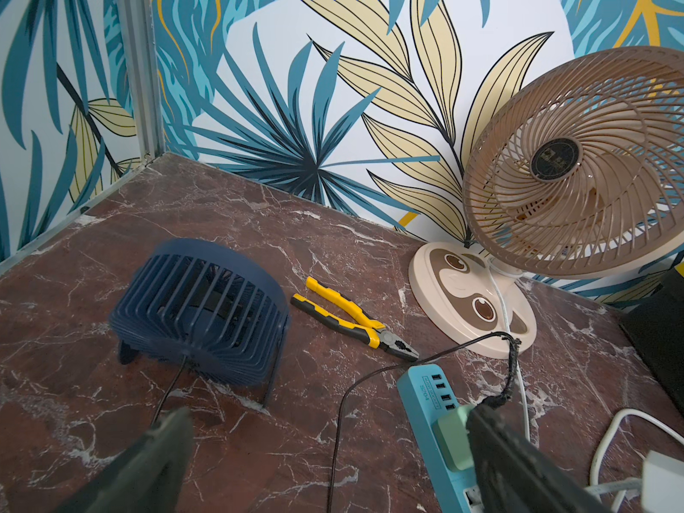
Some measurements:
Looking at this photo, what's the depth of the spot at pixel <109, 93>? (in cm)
43 cm
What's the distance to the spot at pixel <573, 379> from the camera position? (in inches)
18 in
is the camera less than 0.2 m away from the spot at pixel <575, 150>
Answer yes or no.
no
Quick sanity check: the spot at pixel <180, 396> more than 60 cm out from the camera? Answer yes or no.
no
